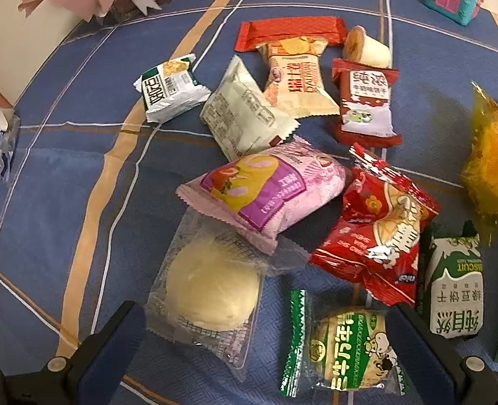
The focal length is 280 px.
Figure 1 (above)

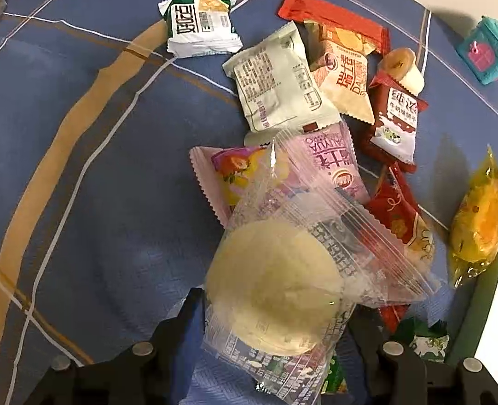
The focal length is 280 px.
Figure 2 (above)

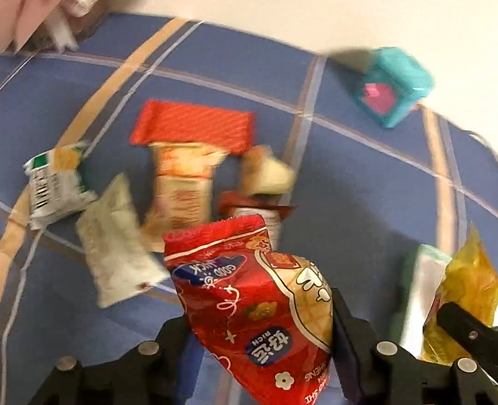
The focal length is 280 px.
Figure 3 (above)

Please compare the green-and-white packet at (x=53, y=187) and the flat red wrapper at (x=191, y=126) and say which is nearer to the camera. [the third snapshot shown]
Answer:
the green-and-white packet
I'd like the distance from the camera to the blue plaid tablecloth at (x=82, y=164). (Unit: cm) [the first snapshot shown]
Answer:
25.9 cm
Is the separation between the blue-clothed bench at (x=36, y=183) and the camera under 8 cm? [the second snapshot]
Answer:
nope
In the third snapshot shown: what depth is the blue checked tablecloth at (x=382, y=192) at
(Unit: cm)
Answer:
28.2 cm
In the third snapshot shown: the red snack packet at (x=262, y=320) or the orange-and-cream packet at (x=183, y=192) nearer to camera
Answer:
the red snack packet
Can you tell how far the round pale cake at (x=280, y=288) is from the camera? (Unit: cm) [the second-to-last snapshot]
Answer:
9.5 cm
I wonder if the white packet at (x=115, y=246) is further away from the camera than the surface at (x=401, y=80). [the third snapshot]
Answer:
nope
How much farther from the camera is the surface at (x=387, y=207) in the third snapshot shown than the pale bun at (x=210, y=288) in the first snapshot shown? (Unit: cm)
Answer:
12.4 cm
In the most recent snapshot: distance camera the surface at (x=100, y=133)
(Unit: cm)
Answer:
25.5 cm
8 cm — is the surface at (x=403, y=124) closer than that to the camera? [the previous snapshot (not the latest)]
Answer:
nope
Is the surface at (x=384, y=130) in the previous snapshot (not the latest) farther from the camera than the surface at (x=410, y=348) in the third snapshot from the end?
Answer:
yep
